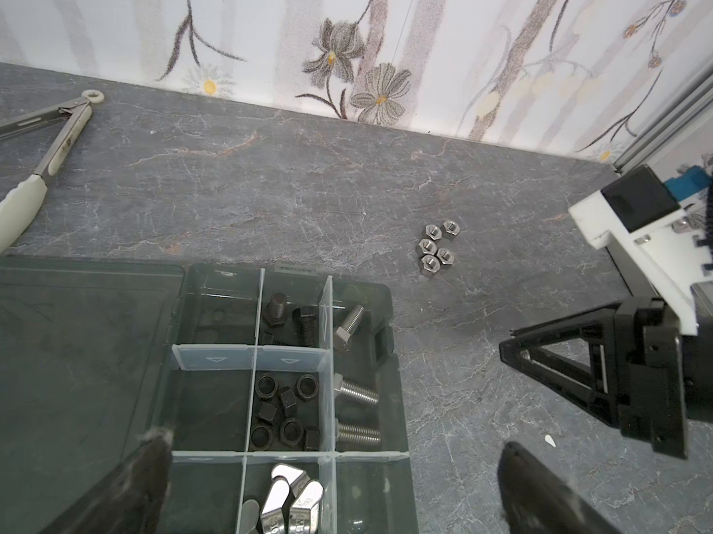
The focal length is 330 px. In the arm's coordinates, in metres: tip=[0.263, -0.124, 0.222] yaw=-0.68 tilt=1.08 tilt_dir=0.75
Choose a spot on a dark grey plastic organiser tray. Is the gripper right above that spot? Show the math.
Dark grey plastic organiser tray: pixel (48, 356)
Where the gripper would land: (263, 490)
Gap right in the picture ≈ -0.191 m
Gap up in the picture ≈ 0.091 m
Picture right, in the arm's axes = (cos(yaw), sin(yaw)) = (cos(-0.68), sin(-0.68)) = (0.778, -0.629)
Picture up, in the arm's axes = (-sin(yaw), cos(yaw)) = (0.629, 0.778)
Move = gap right * picture right + gap up * picture up = -0.191 * (0.778, -0.629) + 0.091 * (0.629, 0.778) = (-0.091, 0.191) m
New position = tip + move = (0.263, -0.124) + (-0.091, 0.191) = (0.172, 0.067) m
Distance to move = sqrt((-0.091)^2 + 0.191^2) = 0.212 m
Lined up (within 0.02 m)? 0.212 >= 0.02, so no
